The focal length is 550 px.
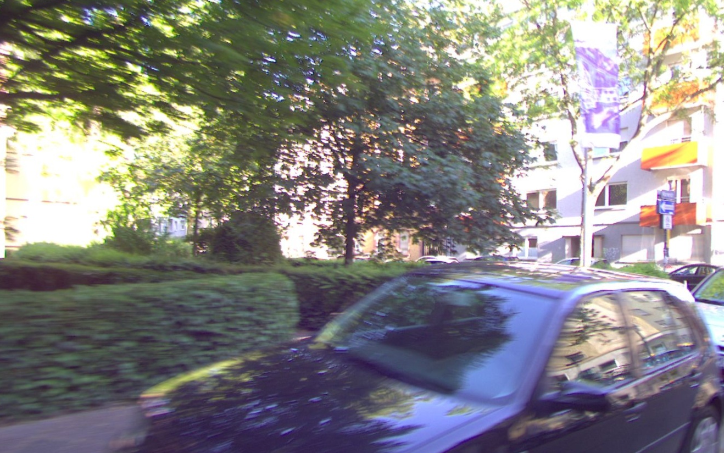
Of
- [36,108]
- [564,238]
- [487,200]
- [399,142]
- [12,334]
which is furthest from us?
[564,238]

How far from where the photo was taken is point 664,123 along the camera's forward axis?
2719 cm

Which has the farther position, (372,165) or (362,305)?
(372,165)

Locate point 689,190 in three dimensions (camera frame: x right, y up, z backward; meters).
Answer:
(17.61, 1.86, -28.89)

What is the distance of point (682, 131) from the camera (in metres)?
26.7

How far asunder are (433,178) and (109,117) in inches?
207

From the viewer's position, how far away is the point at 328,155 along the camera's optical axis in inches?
530

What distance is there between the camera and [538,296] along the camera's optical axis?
2.80m

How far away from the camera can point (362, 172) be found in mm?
10805

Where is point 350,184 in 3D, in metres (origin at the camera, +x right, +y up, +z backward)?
(-0.28, 1.05, -14.65)

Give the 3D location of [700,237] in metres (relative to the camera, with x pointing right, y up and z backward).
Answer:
(16.28, -0.51, -25.69)

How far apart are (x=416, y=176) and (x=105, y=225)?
1291 centimetres

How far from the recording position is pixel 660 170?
2719 centimetres

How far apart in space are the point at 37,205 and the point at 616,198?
4260 cm

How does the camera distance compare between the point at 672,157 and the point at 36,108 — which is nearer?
the point at 36,108

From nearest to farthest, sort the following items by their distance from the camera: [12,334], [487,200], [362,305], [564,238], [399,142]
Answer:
1. [362,305]
2. [12,334]
3. [399,142]
4. [487,200]
5. [564,238]

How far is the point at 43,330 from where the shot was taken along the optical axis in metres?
4.31

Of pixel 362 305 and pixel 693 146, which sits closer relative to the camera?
pixel 362 305

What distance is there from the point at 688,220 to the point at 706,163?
9.61ft

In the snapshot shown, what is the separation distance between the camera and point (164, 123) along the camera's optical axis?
7869 millimetres

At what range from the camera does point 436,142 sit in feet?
41.7

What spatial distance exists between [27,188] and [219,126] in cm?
4276

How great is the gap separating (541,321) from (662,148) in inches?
1022
